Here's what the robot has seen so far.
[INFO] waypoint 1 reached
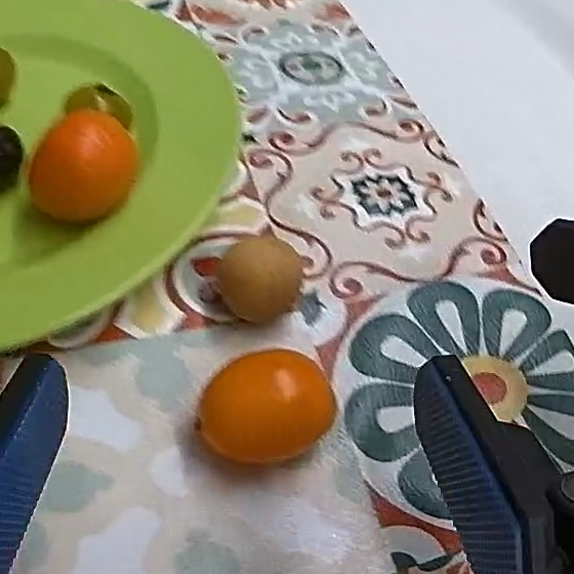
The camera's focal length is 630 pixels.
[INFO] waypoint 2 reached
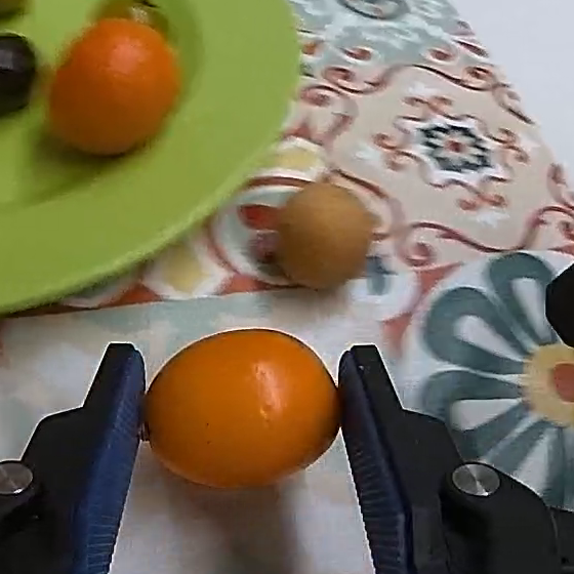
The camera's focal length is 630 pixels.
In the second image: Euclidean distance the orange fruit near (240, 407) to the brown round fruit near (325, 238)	5.9 centimetres
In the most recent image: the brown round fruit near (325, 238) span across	2.6 centimetres
